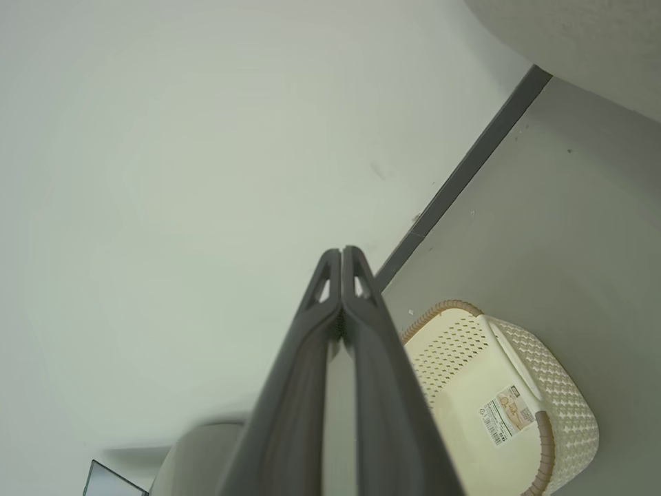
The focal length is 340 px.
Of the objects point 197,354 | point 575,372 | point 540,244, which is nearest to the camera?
point 575,372

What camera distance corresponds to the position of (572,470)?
329 mm

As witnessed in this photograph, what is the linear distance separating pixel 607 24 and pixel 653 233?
296 millimetres

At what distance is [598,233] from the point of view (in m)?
0.43

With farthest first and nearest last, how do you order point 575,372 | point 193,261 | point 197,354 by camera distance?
point 197,354
point 193,261
point 575,372

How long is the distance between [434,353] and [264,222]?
0.36 m

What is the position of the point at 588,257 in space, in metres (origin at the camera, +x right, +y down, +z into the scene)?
(0.332, 0.012, 0.439)

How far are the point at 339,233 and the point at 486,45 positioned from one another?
389 millimetres

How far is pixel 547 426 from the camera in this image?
301 mm

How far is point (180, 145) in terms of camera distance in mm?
489

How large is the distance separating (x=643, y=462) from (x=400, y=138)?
508 millimetres

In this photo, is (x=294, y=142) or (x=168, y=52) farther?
(x=294, y=142)

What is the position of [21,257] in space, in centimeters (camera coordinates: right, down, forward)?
(-52.7, 1.6, 55.8)

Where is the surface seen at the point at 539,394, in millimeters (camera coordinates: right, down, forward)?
(194, 136, 317)

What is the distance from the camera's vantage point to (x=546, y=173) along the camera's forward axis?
51.3 centimetres

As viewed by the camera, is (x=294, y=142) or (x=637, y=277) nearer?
(x=637, y=277)

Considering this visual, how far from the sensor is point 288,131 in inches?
20.15

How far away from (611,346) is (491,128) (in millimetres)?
374

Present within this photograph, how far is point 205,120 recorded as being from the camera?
1.550ft

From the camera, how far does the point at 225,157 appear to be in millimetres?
518

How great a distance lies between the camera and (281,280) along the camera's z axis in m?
0.75

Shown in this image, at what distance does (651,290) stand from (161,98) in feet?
2.07

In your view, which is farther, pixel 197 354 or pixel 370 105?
pixel 197 354
